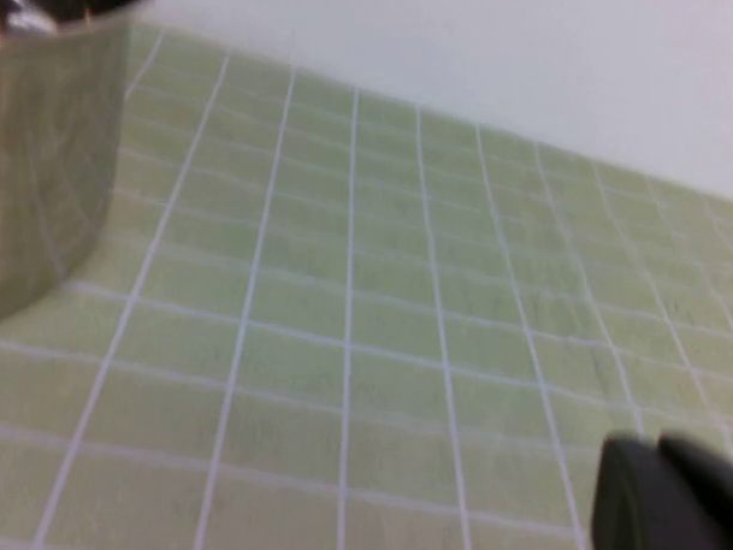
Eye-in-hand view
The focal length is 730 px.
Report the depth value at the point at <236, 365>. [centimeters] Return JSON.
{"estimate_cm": 31.0}
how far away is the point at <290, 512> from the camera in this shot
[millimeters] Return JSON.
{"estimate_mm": 266}
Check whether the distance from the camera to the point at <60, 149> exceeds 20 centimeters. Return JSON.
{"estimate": true}
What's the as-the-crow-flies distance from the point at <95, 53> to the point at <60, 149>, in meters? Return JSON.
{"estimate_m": 0.037}
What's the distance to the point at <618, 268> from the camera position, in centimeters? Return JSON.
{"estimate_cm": 47.4}
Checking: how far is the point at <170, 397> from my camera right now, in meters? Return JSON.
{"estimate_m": 0.287}
